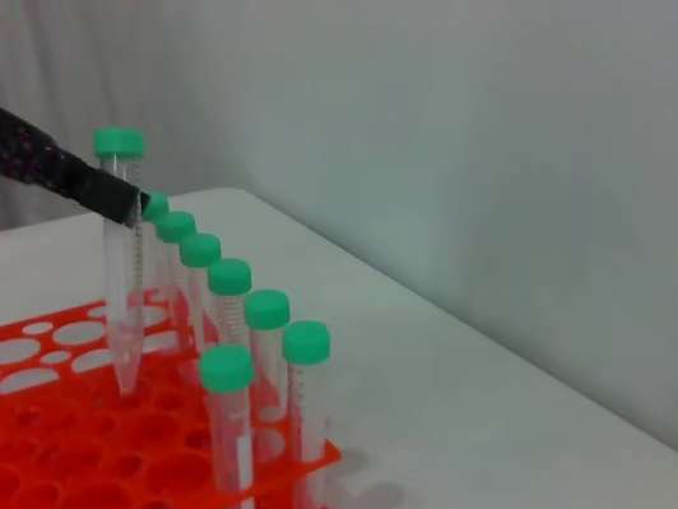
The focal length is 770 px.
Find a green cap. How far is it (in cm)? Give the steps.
Pixel: (307, 341)
Opposite edges: (283, 342), (329, 342)
Span in pixels = 329 - 283 = 46 px
True span ≈ 2.0 cm
Distance = focal length × true span / span in pixels = 770 × 2.0 / 46 = 33.5 cm
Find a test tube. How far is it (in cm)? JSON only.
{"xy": [224, 369], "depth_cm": 31.9}
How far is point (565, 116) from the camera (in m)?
0.482
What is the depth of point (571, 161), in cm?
48.8
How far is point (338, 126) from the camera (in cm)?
67.4
